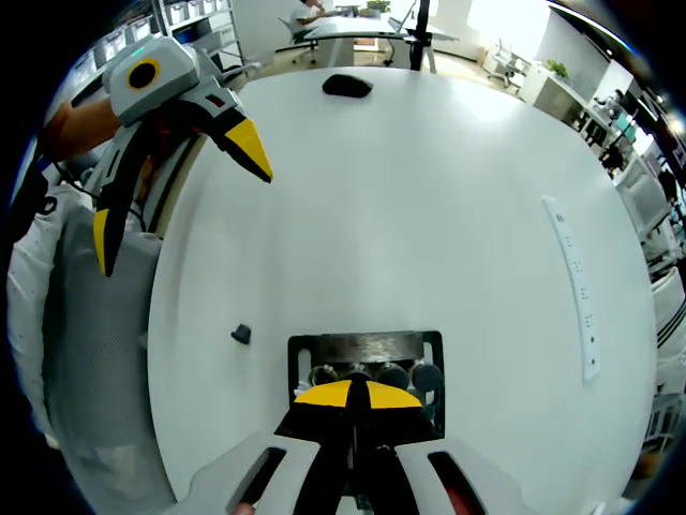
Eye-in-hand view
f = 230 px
1. For this image, determine the depth of pixel <342, 369>. Give it in mm. Tell me briefly.
That's 147 mm.
2. For this image, determine the depth of pixel <530, 225>. Give it in mm. Tell me briefly.
That's 243 mm.
3. For this image, determine the depth of pixel <393, 152>. Give it in mm. Tell me briefly.
That's 276 mm.
4. For this image, determine the depth of pixel <222, 329>. Give it in mm. Tell me briefly.
That's 198 mm.
